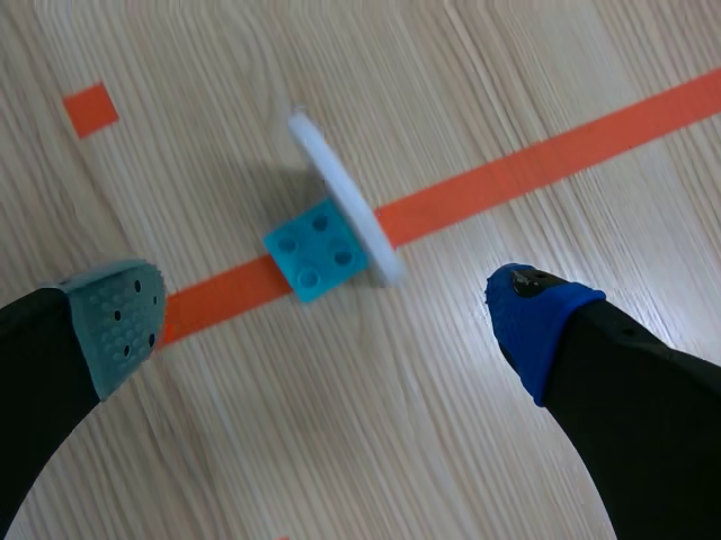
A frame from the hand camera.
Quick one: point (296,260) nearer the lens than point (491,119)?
yes
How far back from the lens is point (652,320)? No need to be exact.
Depth: 207 millimetres.
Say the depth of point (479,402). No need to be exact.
201 millimetres, roughly.
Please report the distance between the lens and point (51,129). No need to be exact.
It's about 198 millimetres away.
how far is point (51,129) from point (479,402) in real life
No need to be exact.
The distance is about 232 millimetres.
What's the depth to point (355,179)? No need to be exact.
Approximately 205 millimetres.
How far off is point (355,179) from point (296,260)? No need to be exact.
~51 millimetres
